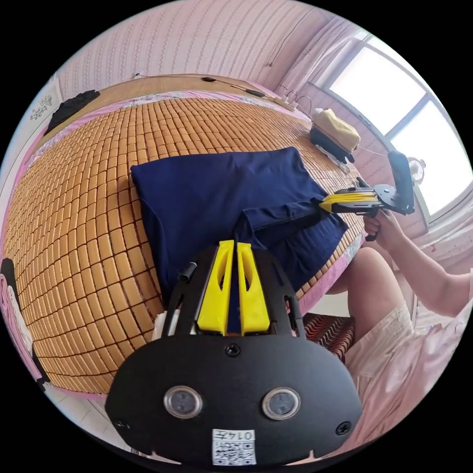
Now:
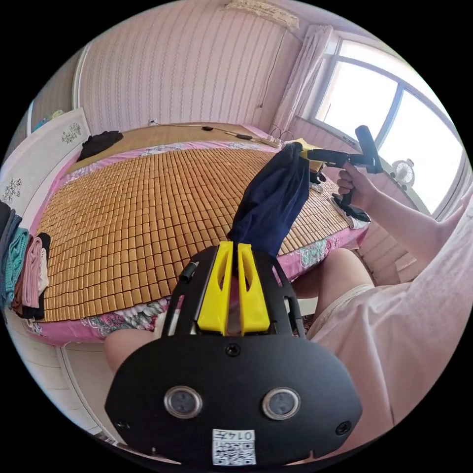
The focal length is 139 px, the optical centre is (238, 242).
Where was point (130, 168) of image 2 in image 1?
[106, 124]
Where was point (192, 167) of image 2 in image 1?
[203, 120]
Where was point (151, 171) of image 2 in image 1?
[138, 124]
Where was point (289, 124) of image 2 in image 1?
[300, 88]
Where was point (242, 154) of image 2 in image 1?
[261, 112]
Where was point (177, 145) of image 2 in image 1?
[173, 93]
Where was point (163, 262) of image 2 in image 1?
hidden
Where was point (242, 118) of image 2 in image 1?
[246, 75]
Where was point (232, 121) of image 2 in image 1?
[235, 76]
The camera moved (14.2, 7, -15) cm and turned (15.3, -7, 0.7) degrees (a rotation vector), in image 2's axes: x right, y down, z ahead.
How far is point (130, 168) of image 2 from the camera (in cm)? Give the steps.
Match in image 1: (106, 124)
Lens distortion: too large to triangulate
Estimated depth ≈ 48.8 cm
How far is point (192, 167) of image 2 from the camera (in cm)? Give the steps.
Match in image 1: (203, 120)
Lens distortion: too large to triangulate
Estimated depth ≈ 55.4 cm
